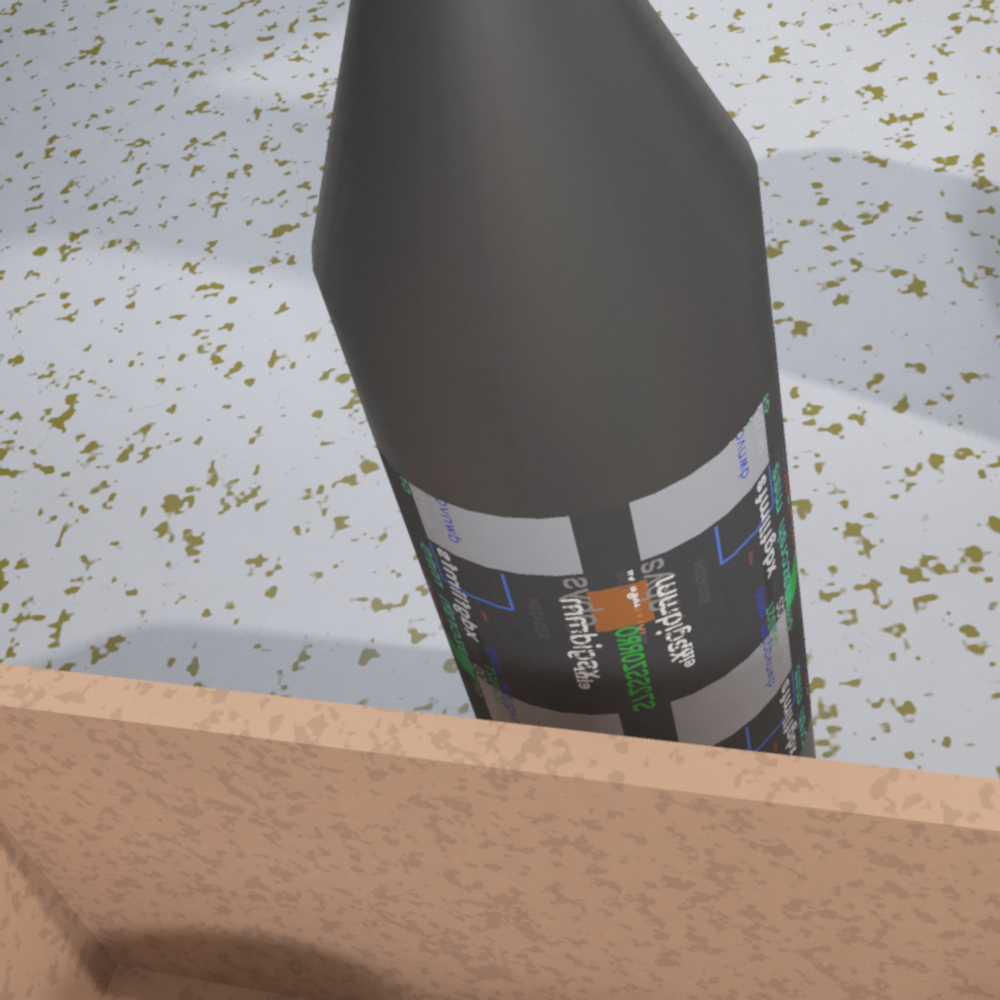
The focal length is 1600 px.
- what's the real distance the point at <553, 786> to the point at <754, 868>
(Unit: cm) Tell me briefly.
- roughly 3.8 centimeters
- Please tell me the depth of the point at <620, 946> as seen from the camera. (Unit: cm) Tell me briefly.
- Around 31.3 centimeters.
- Work out how far the point at <754, 548> is from the camera's viewpoint. (Unit: cm) Tell me briefly.
- Somewhere near 29.5 centimeters.
- how about the point at <497, 935>, is it farther than 60 centimeters from the camera
Write 1 for yes and 0 for no.
- 0
- Range to the point at <754, 868>? (Unit: cm) Tell me briefly.
- I'd say 27.6 centimeters.
- Camera distance of the point at <172, 278>? (Unit: cm) Tell me briefly.
- Depth: 59.0 centimeters.
- Please report the distance between the lens and the point at <608, 715>. (Unit: cm) Tell me briefly.
- Maybe 31.1 centimeters.
